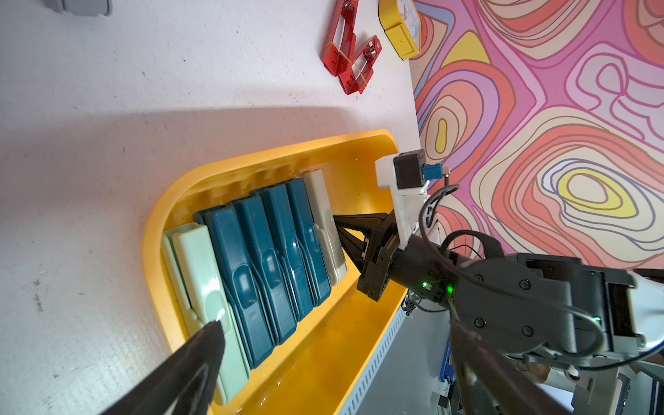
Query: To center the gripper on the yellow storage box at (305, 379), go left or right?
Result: left
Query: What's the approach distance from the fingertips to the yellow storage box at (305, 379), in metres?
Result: 0.083 m
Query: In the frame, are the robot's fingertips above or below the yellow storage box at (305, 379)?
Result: above
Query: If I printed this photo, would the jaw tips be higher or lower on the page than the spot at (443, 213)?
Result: lower
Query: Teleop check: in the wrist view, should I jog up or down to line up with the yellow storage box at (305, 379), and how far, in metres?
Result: 0.187 m down
